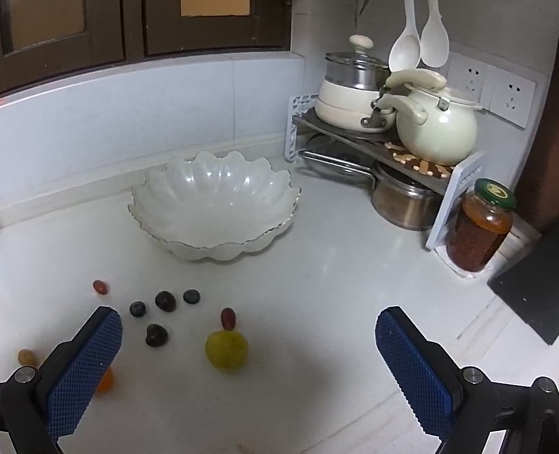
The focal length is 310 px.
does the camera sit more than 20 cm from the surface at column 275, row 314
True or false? true
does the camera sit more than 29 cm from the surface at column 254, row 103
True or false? true
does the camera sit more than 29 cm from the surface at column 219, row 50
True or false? true
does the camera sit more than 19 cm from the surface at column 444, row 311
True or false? true
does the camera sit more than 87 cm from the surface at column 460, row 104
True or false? false
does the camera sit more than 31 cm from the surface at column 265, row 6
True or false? true
